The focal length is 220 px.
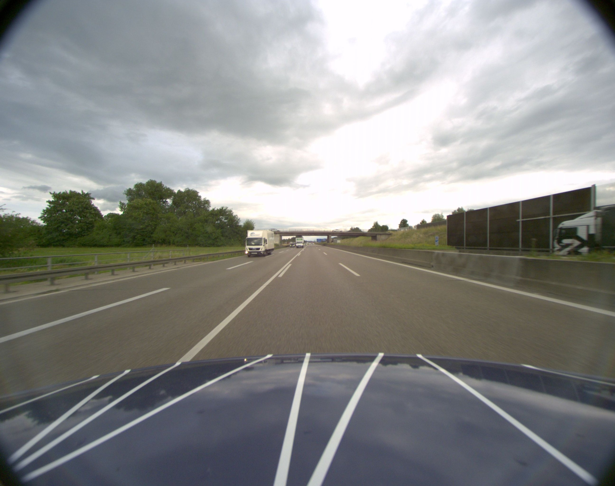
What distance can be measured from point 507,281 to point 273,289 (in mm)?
7808

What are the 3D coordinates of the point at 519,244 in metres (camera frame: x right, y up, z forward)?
(27.61, 0.17, 28.29)

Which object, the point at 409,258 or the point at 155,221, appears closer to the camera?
the point at 409,258

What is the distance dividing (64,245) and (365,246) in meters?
91.7

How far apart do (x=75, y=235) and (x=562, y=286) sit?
10242cm

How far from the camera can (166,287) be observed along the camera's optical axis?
29.3ft

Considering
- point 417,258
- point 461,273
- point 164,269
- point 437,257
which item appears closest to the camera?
point 461,273

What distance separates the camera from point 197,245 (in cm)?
7035

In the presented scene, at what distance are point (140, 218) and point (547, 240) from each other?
91.3m

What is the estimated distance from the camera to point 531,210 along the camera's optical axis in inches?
1050

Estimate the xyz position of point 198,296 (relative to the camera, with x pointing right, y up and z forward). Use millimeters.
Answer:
(-3647, -1694, 7180)

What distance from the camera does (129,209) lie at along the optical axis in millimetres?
71789

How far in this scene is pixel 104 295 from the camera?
25.6ft

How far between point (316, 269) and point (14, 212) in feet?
122

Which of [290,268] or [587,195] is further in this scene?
[587,195]

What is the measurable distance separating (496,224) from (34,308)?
4403cm

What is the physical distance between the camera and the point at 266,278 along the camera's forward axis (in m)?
10.4

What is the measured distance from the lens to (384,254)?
1896 centimetres

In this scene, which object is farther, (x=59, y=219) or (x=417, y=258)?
(x=59, y=219)

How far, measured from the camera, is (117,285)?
9728mm

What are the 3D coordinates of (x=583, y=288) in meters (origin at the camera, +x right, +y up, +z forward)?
(6.50, -1.02, 5.10)

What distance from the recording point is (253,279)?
10.4 meters

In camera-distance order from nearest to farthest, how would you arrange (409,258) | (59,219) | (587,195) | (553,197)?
(409,258)
(587,195)
(553,197)
(59,219)
